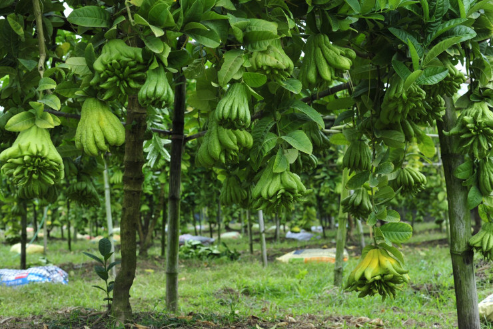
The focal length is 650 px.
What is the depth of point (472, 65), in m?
2.288
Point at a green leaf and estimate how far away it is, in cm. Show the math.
Pixel: (441, 48)
Opposite edges: (422, 63), (470, 38)
Size in the image = √((470 - 422)² + (63 - 38)²) = 54 px
Physical size ≈ 16.8 cm
Distance = focal length · physical size / size in the image = 650 · 16.8 / 54 = 202.2 cm
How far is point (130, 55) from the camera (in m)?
1.868
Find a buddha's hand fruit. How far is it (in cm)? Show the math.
Pixel: (98, 128)
Opposite edges: (96, 98), (97, 154)
Size in the image = √((97 - 96)² + (154 - 98)²) = 56 px
Physical size ≈ 16.5 cm
Distance = focal length · physical size / size in the image = 650 · 16.5 / 56 = 191.5 cm
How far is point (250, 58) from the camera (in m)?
1.942
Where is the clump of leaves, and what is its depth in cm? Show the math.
Pixel: (104, 267)
Opposite edges: (101, 239), (108, 309)
Size in the image = √((108 - 101)² + (309 - 239)²) = 70 px
Physical size ≈ 31.1 cm
Distance = focal length · physical size / size in the image = 650 · 31.1 / 70 = 288.8 cm
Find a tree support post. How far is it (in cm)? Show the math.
Pixel: (174, 195)
Opposite edges: (170, 309), (180, 39)
Size in the image = √((180 - 170)² + (309 - 39)²) = 270 px
Physical size ≈ 137.8 cm
Distance = focal length · physical size / size in the image = 650 · 137.8 / 270 = 331.7 cm
